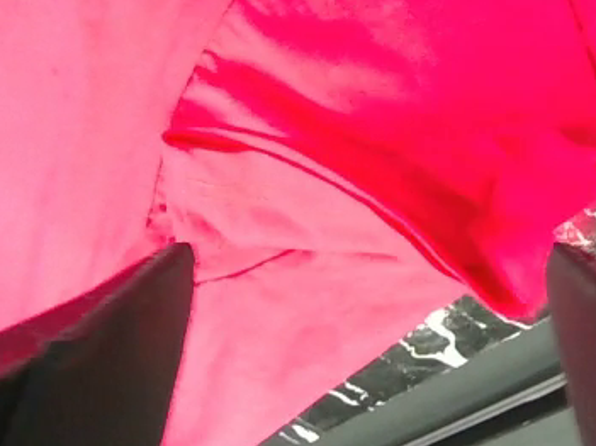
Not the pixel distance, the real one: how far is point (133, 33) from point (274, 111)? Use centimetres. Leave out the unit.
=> 6.0
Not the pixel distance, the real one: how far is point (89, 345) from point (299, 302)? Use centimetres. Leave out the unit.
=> 19.9
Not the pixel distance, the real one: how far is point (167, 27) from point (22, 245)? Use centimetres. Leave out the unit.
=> 15.6
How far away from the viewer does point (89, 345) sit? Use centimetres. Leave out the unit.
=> 10.2
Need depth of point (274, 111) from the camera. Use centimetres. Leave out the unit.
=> 23.8
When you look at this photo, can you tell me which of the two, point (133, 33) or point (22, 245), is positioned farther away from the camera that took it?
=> point (22, 245)
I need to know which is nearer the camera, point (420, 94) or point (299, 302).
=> point (420, 94)
